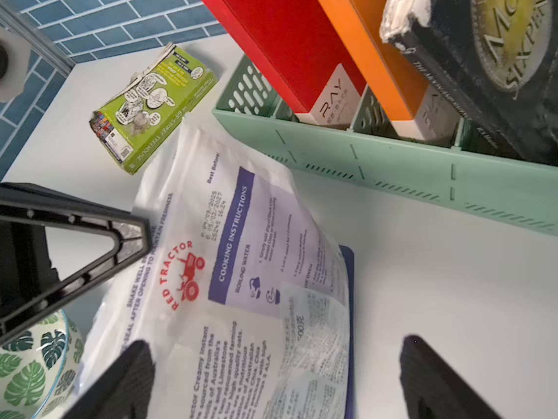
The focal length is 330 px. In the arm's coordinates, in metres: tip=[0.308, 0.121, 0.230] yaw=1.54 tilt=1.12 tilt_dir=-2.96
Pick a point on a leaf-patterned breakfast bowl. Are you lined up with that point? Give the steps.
Leaf-patterned breakfast bowl: at (28, 375)
Where the gripper would land if it went straight down: (381, 393)
Offset right in the image ≈ -0.394 m
Offset up in the image ≈ 0.018 m
Image right, in the arm's axes = (cos(yaw), sin(yaw)) = (cos(1.54), sin(1.54)) = (0.031, 1.000)
Image up, in the arm's axes = (-sin(yaw), cos(yaw)) = (-1.000, 0.031)
Move = offset right × image right + offset up × image up = -0.394 × (0.031, 1.000) + 0.018 × (-1.000, 0.031) = (-0.030, -0.393) m
New position = tip + move = (0.308, 0.121) + (-0.030, -0.393) = (0.278, -0.272) m
Length of the move = √((-0.030)² + (-0.393)²) = 0.394 m
Lined up (within 0.02 m)? 0.394 ≥ 0.02, so no
